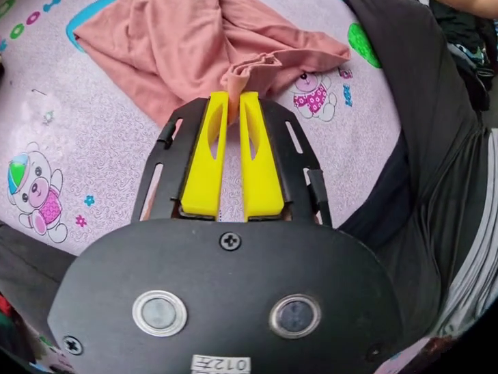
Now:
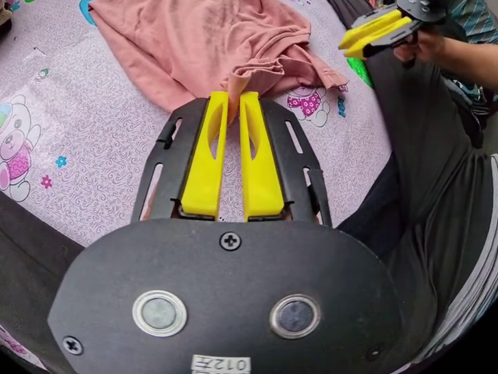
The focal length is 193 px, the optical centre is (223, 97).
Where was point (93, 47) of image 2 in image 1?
[91, 79]
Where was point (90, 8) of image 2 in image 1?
[76, 37]
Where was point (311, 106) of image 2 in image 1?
[317, 101]
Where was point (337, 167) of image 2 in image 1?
[346, 158]
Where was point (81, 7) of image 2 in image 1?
[68, 36]
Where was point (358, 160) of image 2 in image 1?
[367, 147]
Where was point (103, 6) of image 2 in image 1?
[89, 32]
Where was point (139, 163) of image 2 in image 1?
hidden
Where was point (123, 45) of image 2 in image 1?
[122, 71]
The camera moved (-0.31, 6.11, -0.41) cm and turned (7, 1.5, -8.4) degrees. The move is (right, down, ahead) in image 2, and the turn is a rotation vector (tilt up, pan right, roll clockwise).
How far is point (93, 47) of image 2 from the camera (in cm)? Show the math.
Same point in image 1: (91, 79)
Lens distortion: too large to triangulate
Depth by eye ~ 30.8 cm
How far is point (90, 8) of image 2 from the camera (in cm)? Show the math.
Same point in image 1: (76, 37)
Lens distortion: too large to triangulate
Depth by eye ~ 34.3 cm
